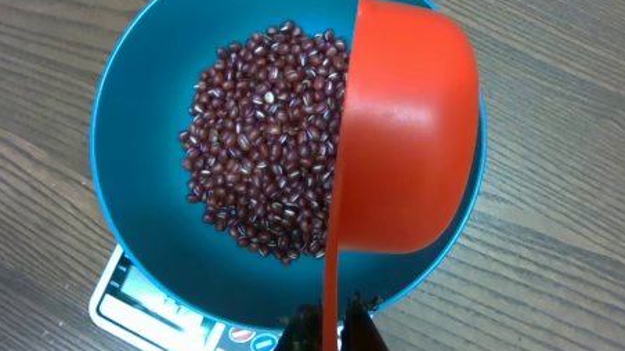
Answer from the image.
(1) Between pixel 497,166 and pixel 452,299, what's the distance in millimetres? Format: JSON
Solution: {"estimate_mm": 89}
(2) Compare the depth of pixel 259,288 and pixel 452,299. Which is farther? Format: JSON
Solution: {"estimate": "pixel 452,299"}
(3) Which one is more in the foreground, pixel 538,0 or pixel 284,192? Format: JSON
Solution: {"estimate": "pixel 284,192"}
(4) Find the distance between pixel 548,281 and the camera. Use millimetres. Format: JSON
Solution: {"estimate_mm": 273}
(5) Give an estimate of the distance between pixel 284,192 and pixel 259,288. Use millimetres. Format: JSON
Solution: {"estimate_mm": 49}
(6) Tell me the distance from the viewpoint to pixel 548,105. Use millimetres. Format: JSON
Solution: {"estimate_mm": 285}
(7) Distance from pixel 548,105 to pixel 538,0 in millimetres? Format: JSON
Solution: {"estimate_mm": 74}
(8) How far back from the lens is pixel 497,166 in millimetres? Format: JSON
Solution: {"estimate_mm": 283}
